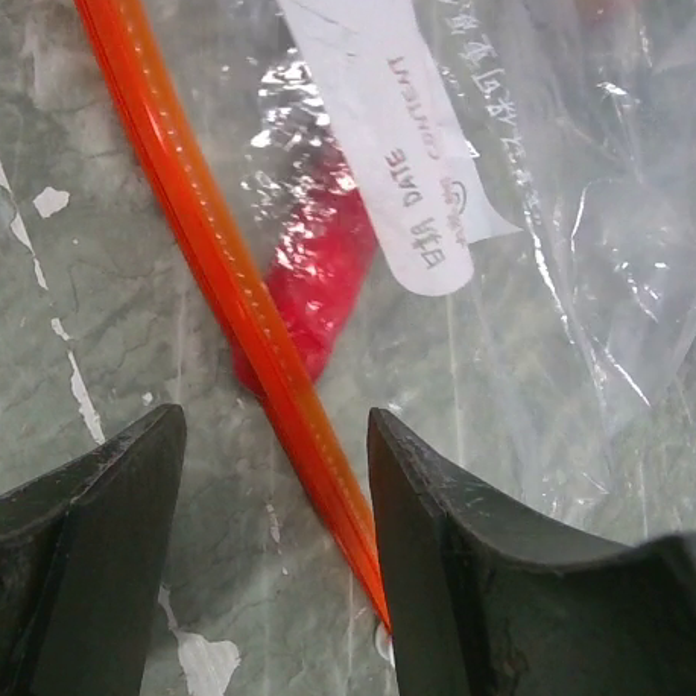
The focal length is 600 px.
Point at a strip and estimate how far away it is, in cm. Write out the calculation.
Pixel: (216, 263)
Endpoints: (215, 313), (268, 290)
Span in pixels = sqrt((268 - 215)^2 + (313 - 290)^2) = 58 px
Real span ≈ 1.6 cm
Depth = focal length * real span / span in pixels = 600 * 1.6 / 58 = 16.6 cm
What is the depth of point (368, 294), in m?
0.20
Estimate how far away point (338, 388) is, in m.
0.19
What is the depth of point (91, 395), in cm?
14.4
